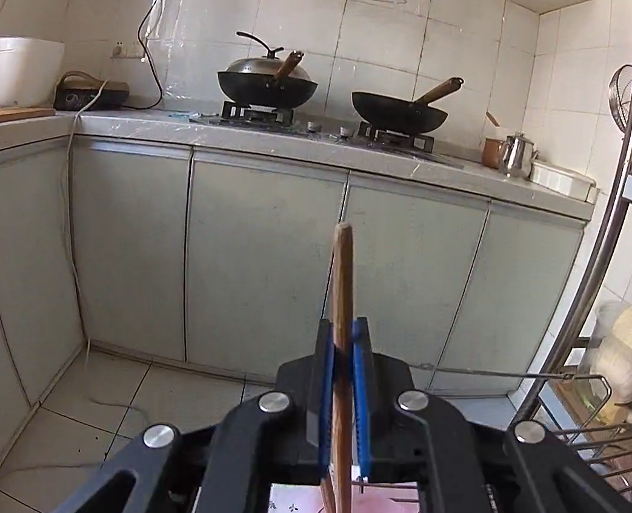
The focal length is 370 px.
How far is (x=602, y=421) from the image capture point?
1.400ft

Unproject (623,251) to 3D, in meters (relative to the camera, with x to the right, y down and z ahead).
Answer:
(0.853, -0.001, 0.782)

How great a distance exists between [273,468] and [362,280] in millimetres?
947

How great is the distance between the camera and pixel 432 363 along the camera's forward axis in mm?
1125

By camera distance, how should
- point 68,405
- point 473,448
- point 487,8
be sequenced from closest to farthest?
point 473,448 < point 68,405 < point 487,8

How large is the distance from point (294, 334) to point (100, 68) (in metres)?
1.340

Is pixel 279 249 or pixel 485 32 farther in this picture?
pixel 485 32

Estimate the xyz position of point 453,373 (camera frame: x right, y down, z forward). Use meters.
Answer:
(0.456, 0.402, 1.157)

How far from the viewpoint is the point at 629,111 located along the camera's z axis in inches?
15.89

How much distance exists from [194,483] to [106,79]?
1.682 m

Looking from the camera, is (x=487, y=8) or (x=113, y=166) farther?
(x=487, y=8)

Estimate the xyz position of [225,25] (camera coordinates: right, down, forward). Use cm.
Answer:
(-37.0, -89.1, 122.6)

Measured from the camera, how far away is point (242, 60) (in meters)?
1.009

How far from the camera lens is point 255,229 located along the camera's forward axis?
3.103 ft

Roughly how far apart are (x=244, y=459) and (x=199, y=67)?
59.79 inches

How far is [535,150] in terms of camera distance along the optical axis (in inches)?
49.08

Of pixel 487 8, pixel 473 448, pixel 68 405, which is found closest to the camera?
pixel 473 448

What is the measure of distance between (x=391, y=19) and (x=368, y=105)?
1.679 feet

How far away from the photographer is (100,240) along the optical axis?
952 mm

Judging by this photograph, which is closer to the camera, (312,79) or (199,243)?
(199,243)

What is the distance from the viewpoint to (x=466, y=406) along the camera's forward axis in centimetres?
118.8

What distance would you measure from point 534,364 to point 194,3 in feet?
6.210

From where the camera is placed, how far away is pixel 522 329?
108.8 centimetres
